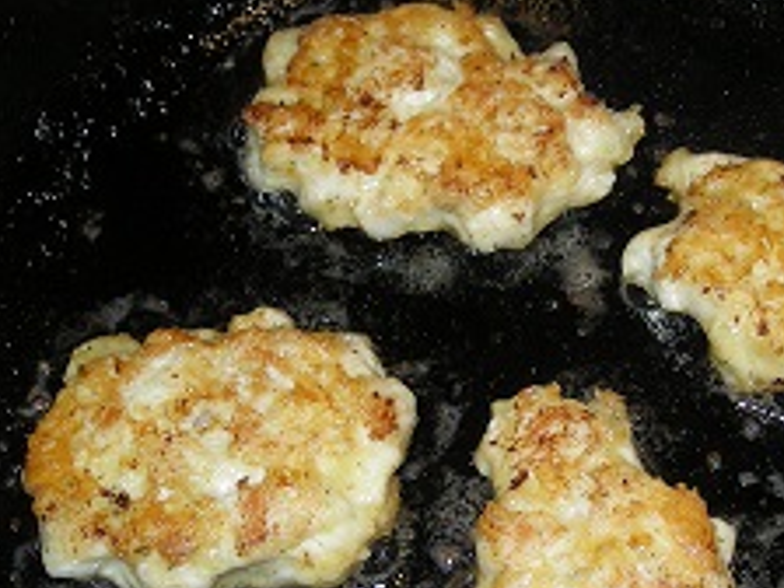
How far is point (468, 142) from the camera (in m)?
0.362
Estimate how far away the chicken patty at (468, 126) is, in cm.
37.1
